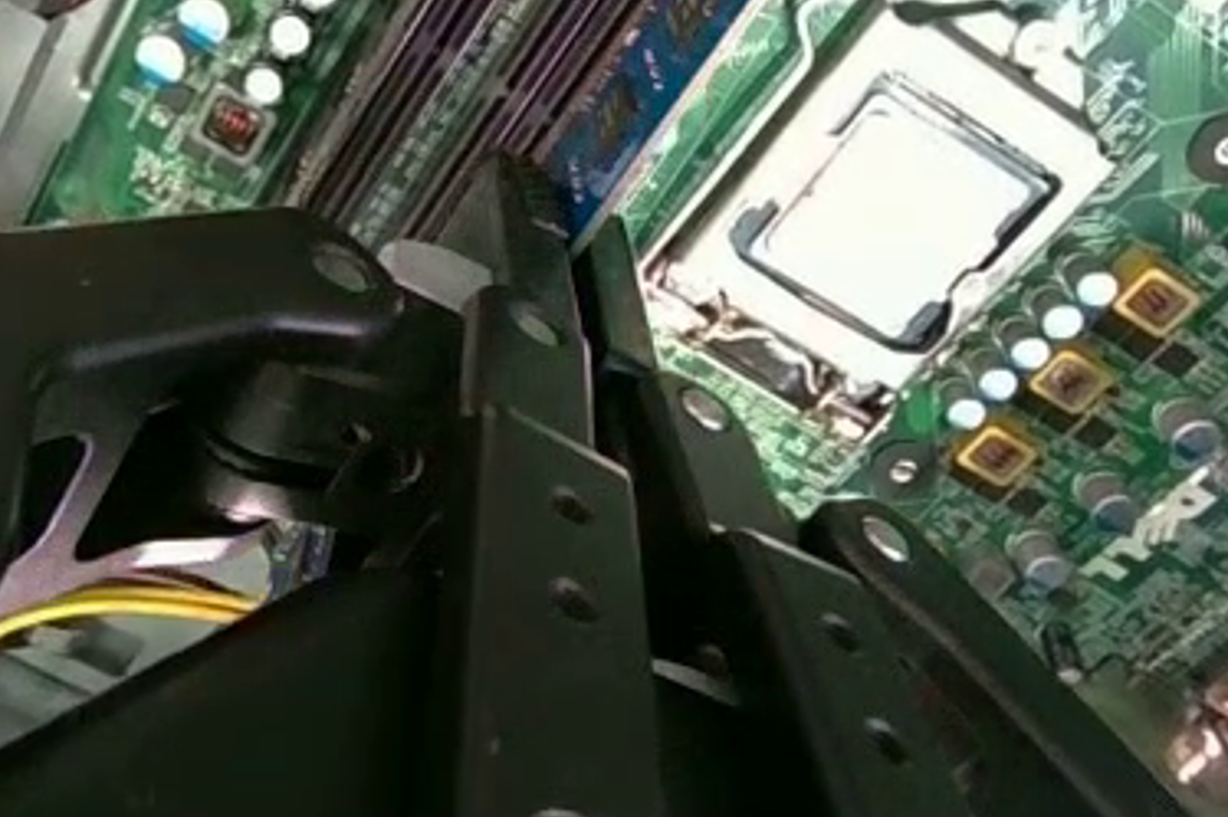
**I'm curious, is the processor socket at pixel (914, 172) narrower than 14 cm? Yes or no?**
yes

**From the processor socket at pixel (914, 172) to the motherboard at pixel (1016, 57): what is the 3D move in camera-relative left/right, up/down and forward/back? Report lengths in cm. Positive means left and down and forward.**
[-1.2, -1.6, -0.9]

